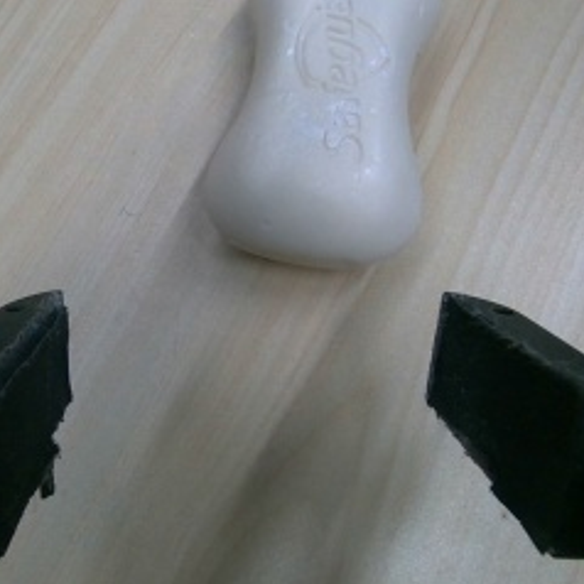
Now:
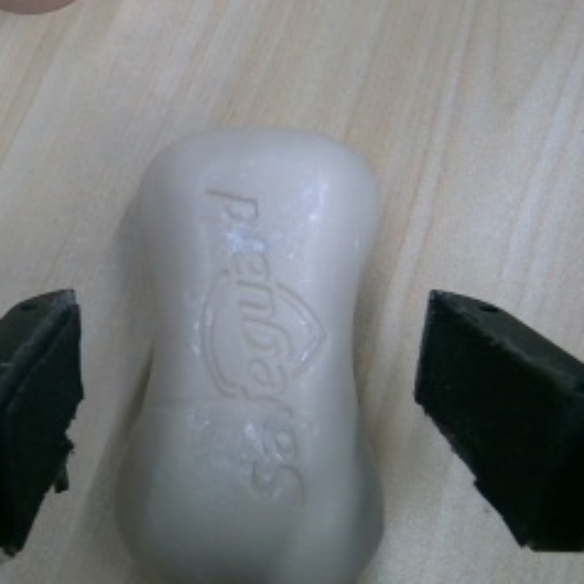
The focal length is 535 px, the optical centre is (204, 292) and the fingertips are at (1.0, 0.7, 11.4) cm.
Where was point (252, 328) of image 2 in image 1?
[335, 46]
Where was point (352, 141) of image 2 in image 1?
out of view
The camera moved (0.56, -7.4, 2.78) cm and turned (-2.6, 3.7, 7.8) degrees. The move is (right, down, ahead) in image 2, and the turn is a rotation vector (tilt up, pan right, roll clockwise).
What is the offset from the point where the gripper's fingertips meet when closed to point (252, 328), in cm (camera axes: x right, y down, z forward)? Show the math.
Match in image 1: (335, 46)
Lens distortion: small
With the camera's turn undone = (335, 46) rotated by (2.6, -3.7, -7.8) degrees = (265, 6)
Disparity in y = 6 - 328 = -322 px
Pixels from centre = 6 - 292 = -286 px
Depth = (focal length · move down - pixels from centre · move ahead) / disparity = (535 · (-7.4) - (-286) · 2.78) / (-322) = (-3959 - (-795.08)) / (-322) = -3163.92 / (-322) = 9.8 cm
Right of the camera = (x - centre x) · depth / focal length = (252 - 204) · 9.8 / 535 = 0.9 cm
Down from the camera = (y - centre y) · depth / focal length = (328 - 292) · 9.8 / 535 = 0.7 cm
Offset = (right, down, depth) - fingertips = (0.9, 0.7, 9.8) - (1.0, 0.7, 11.4) = (-0.1, 0.0, -1.6) cm
If I closed now, would that point be between the fingertips? yes
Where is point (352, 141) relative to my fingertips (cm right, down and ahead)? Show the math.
Match in image 1: out of view, so can't triangulate
Estimated depth ≈ 13.6 cm
Right of the camera = (x - centre x) · depth / focal length = (352 - 204) · 13.6 / 535 = 3.8 cm
Down from the camera = (y - centre y) · depth / focal length = (141 - 292) · 13.6 / 535 = -3.8 cm
Offset = (right, down, depth) - fingertips = (3.8, -3.8, 13.6) - (1.0, 0.7, 11.4) = (2.8, -4.5, 2.2) cm
If I closed now, would that point be between the fingertips? no
